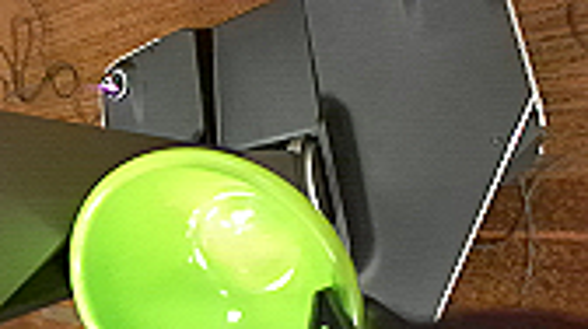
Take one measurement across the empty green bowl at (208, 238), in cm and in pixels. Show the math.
Physical span ~ 9.9 cm
Edges: (71, 238), (337, 238)
Span in the image = 337 - 71 = 266 px
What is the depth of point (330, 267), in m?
0.117
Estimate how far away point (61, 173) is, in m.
0.139
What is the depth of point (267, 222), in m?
0.142
